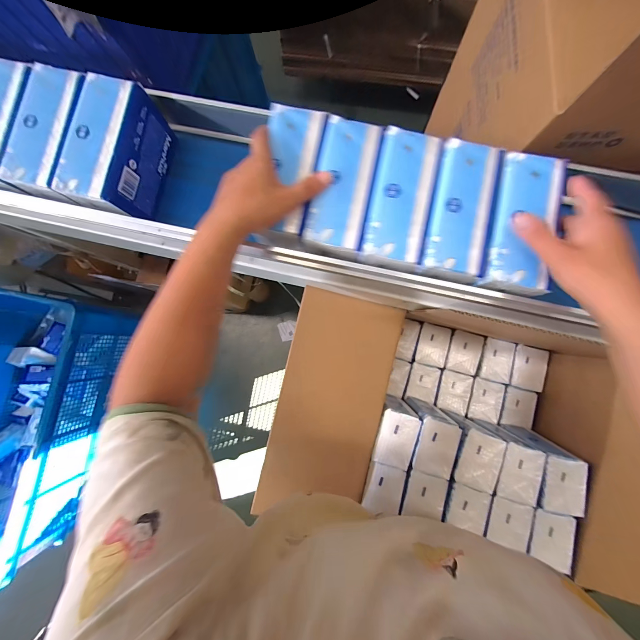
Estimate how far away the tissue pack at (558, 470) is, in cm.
50.3
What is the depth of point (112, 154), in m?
0.314
